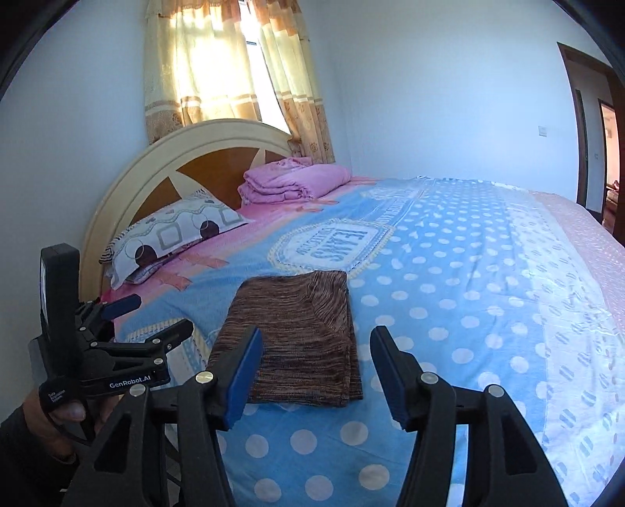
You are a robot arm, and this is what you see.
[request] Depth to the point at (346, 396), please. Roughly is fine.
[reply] 23cm
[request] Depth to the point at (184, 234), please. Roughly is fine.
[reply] 74cm
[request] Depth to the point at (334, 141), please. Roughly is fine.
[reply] 207cm
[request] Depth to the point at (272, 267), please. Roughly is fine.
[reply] 56cm
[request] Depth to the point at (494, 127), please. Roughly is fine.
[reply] 137cm
